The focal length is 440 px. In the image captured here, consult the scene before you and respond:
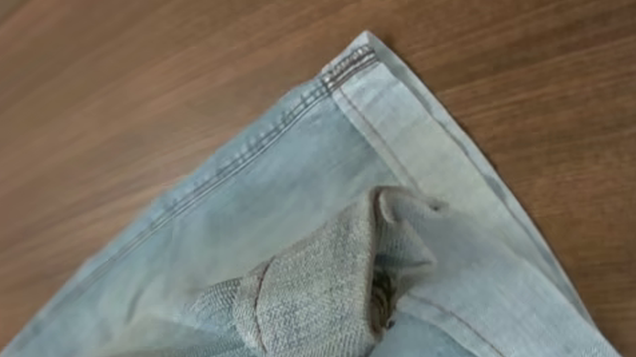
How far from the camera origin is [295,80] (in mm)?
269

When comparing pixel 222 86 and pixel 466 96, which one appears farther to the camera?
pixel 222 86

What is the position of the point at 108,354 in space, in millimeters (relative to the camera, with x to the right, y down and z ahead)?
(-155, 131, 314)

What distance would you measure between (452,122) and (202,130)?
6.69 inches

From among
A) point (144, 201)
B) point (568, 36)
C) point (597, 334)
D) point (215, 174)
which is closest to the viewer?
point (597, 334)

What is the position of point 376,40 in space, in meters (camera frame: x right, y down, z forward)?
(0.032, -0.076, 0.243)

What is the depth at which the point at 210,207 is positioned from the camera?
0.291 meters

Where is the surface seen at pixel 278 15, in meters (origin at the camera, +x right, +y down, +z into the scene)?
(-0.025, -0.104, 0.281)

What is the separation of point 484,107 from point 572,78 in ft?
0.128

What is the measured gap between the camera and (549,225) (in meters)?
0.194

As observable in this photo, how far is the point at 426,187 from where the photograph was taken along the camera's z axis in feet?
0.718

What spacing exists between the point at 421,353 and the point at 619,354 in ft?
0.267

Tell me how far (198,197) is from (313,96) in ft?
0.351

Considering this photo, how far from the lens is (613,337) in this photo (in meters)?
0.178

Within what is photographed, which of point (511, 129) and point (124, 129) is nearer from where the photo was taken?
point (511, 129)

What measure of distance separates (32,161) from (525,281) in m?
0.424

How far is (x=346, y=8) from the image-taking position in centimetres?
25.8

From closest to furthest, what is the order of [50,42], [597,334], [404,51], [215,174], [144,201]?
[597,334] → [404,51] → [215,174] → [144,201] → [50,42]

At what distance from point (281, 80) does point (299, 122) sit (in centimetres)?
3.5

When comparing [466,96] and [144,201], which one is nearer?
[466,96]

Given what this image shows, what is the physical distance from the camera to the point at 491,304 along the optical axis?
191 mm

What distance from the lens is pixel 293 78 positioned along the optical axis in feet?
0.888

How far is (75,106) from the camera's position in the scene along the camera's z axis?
1.245 ft
